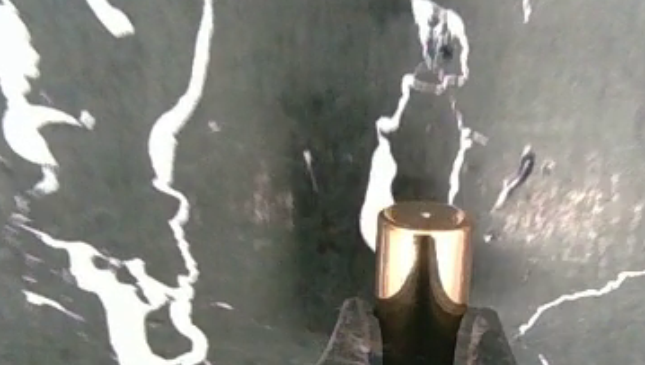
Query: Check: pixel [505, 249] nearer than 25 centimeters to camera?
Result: Yes
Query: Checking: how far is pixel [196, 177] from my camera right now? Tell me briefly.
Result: About 16.2 centimeters.
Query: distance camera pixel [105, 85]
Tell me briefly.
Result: It's roughly 15.8 centimeters from the lens.
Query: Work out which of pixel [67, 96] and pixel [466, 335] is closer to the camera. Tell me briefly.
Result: The nearer one is pixel [466, 335].
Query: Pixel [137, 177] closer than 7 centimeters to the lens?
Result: No
